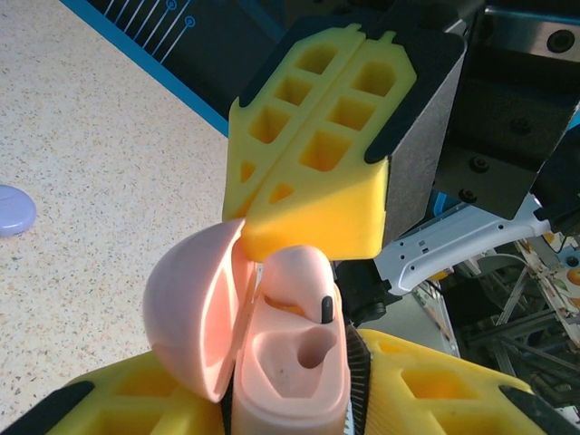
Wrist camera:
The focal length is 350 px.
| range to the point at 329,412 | 5 centimetres |
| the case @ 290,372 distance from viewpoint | 6 centimetres |
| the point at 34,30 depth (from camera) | 46 centimetres |
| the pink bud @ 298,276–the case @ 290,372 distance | 2 centimetres |
